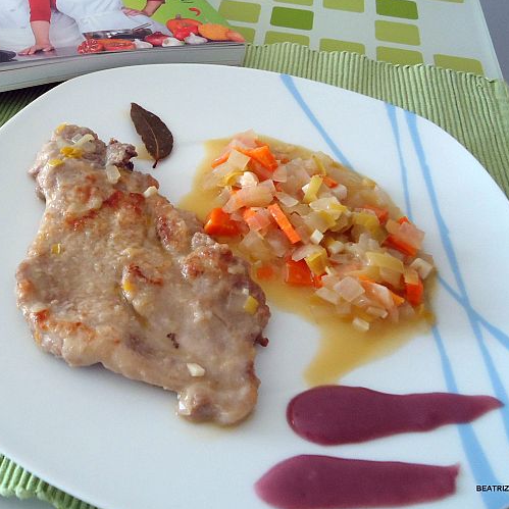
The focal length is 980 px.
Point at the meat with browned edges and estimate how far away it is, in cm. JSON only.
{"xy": [137, 283], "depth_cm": 40.7}
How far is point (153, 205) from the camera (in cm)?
44.5
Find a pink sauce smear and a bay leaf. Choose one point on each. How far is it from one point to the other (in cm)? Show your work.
Pink sauce smear: at (378, 412), depth ≈ 38.4 cm
Bay leaf: at (152, 133), depth ≈ 48.8 cm
Offset in the image plane ≈ 14.9 cm
Depth offset = 48.8 - 38.4 = 10.4 cm
Distance = √(offset in the image plane² + depth offset²) = √(14.9² + 10.4²) = 18.2 cm
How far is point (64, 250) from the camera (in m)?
0.42
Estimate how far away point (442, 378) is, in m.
0.40
